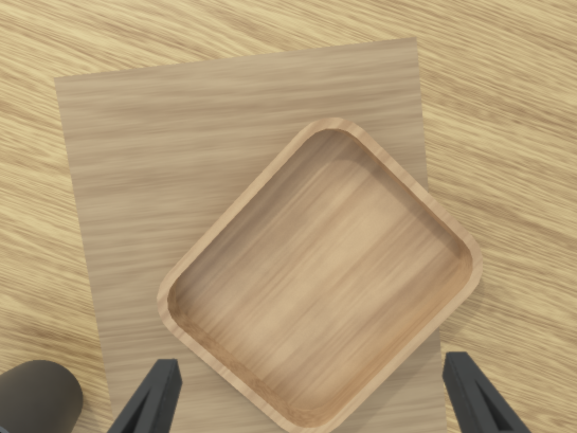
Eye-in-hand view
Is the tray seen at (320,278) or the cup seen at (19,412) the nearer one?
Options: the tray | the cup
the cup
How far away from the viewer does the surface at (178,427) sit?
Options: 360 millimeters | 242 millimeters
360 millimeters
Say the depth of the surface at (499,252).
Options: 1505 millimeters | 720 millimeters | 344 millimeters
344 millimeters
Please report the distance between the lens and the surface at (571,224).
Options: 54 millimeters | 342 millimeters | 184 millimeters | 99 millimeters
342 millimeters
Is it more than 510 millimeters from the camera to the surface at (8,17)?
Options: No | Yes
No
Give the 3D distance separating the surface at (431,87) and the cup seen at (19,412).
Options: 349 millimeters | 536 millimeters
349 millimeters
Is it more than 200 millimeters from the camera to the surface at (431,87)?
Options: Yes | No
Yes
